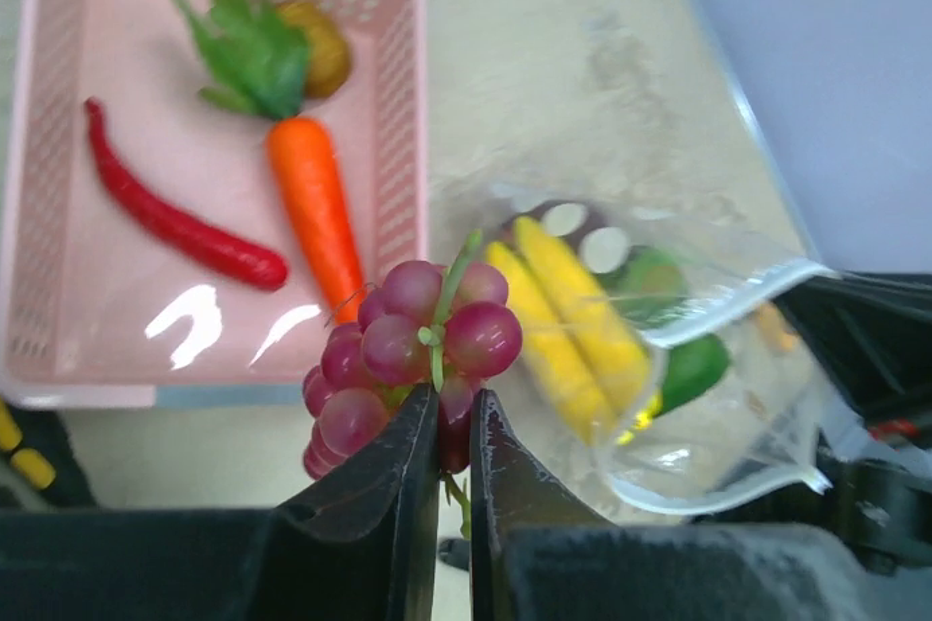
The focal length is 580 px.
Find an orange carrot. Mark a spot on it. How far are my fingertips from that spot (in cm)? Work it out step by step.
Where the fingertips would meet: pixel (458, 397), depth ≈ 14.8 cm
Orange carrot: pixel (300, 147), depth ≈ 37.6 cm
Ahead = object depth − fingertip depth = 37.6 − 14.8 = 22.8 cm
Right of the fingertips ≈ -11.4 cm
Down from the fingertips ≈ -12.4 cm
Distance = √(ahead² + right² + down²) = √(22.8² + (-11.4)² + (-12.4)²) = 28.3 cm
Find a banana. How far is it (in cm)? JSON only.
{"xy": [553, 359], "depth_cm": 38.0}
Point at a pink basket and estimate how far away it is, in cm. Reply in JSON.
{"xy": [129, 331], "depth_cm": 35.4}
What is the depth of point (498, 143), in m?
0.500
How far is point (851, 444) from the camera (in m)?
0.646
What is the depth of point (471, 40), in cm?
50.4
